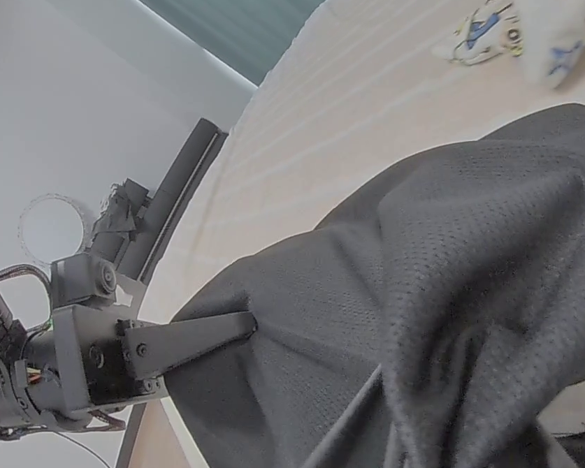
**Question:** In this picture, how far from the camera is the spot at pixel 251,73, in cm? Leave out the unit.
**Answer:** 268.3

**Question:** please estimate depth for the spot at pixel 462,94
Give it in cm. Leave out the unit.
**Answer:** 22.4

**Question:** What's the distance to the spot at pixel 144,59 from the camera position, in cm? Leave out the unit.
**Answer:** 248.4

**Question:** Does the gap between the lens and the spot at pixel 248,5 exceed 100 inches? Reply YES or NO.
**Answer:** NO.

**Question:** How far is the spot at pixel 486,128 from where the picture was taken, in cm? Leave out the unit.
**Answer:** 18.8

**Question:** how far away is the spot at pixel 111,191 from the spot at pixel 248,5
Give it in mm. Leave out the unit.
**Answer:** 1507

